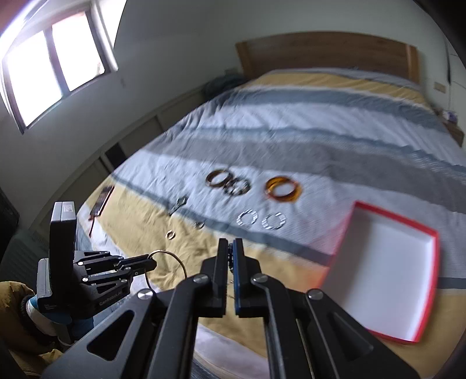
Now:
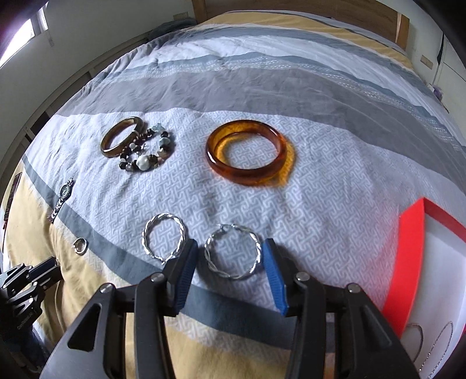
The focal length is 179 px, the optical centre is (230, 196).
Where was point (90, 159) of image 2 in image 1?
[199, 187]
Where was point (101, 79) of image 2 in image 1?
[179, 130]
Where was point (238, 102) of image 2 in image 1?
[279, 166]
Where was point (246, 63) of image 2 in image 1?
[285, 136]
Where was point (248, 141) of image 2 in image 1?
[283, 185]
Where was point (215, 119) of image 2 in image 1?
[268, 175]
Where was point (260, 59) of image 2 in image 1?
[293, 133]
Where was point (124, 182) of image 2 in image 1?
[226, 199]
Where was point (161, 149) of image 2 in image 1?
[244, 187]
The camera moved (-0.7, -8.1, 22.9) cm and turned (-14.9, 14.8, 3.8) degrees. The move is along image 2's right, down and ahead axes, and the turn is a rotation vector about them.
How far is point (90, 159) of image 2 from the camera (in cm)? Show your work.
Same point in image 1: (199, 187)
Lens distortion: too large to triangulate
Estimated depth: about 19.8 cm
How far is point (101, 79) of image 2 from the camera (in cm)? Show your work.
Same point in image 1: (179, 130)
Lens distortion: too large to triangulate
Estimated depth: about 44.2 cm
